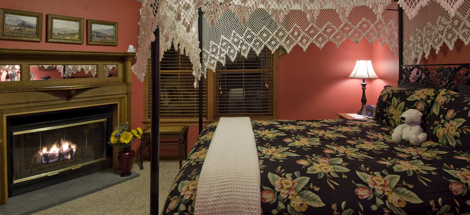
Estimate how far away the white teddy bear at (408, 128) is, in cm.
183.0
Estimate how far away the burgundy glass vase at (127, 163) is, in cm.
318.6
